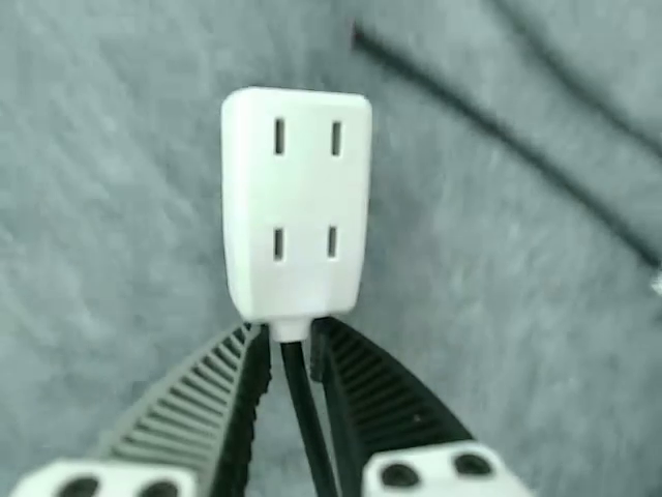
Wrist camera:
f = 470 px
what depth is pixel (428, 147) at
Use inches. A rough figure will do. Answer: About 6 inches
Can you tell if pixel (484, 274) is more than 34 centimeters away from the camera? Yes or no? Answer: No
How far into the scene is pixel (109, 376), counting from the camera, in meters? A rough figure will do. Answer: About 0.13 meters
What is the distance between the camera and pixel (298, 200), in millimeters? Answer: About 107 millimeters
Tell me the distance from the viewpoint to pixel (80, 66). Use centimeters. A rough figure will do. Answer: About 12 centimeters
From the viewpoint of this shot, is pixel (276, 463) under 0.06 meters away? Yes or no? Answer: No
